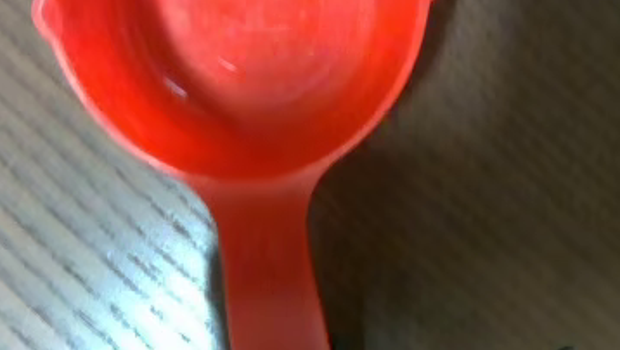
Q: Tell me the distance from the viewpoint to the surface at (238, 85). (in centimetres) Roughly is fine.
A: 12 cm
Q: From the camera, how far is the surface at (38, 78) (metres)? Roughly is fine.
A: 0.13 m
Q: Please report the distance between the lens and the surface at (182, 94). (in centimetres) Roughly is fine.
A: 12 cm
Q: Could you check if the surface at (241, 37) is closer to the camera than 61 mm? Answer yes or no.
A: no
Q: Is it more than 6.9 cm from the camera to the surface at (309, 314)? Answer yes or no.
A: yes
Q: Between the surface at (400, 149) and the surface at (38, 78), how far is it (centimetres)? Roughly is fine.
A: 8 cm
